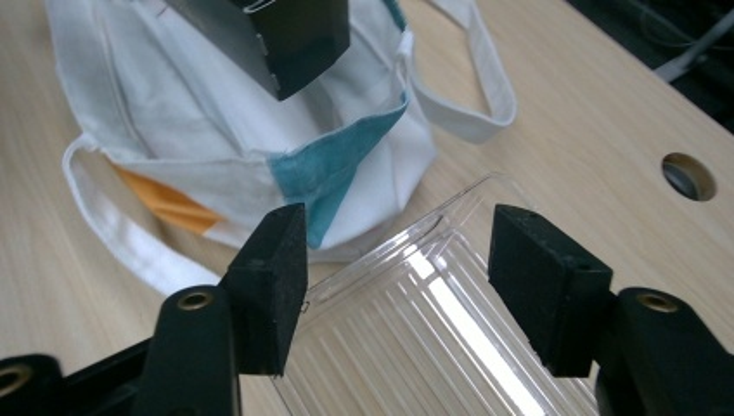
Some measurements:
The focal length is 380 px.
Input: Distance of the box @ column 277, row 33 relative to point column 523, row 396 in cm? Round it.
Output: 24 centimetres
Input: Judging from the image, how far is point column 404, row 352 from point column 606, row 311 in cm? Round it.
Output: 18 centimetres
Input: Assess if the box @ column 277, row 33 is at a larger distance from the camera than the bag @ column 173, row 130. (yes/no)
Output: no
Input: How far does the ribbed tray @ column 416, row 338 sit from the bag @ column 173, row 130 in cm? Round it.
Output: 21 centimetres
